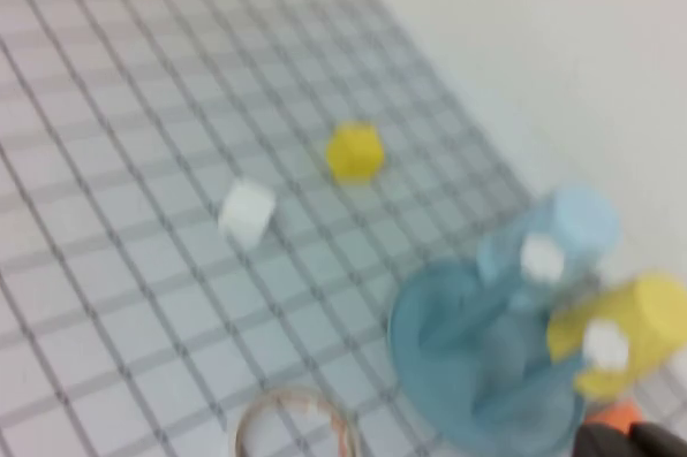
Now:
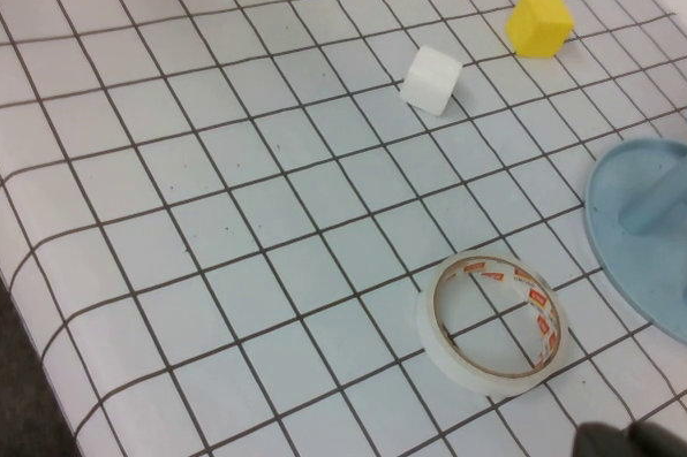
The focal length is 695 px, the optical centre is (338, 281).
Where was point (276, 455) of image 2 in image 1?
out of view
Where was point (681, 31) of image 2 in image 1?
[489, 150]
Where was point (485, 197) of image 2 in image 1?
[296, 328]
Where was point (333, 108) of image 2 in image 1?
[149, 245]
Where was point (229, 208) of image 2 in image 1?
[33, 359]
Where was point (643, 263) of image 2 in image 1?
[438, 383]
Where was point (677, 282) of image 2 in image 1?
[467, 400]
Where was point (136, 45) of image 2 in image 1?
out of view
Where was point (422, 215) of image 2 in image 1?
[233, 352]
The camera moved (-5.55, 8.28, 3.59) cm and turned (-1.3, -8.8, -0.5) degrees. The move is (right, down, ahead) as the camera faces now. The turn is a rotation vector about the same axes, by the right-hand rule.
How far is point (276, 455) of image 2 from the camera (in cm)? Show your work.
Same point in image 1: out of view, so can't triangulate
Depth ≈ 36.8 cm
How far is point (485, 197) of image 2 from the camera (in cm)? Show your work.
Same point in image 1: (296, 328)
Lens distortion: small
Corrected for the turn = (296, 328) rotated by (1.3, 8.8, 0.5) degrees = (403, 312)
Shift in y = 312 − 197 = 115 px
Pixels from centre = 312 − 281 = 31 px
Depth = (focal length × move down − pixels from centre × move ahead) ÷ shift = (695 × 8.28 − 31 × 3.59) ÷ 115 = (5754.6 − 111.29) ÷ 115 = 5643.31 ÷ 115 = 49.1 cm
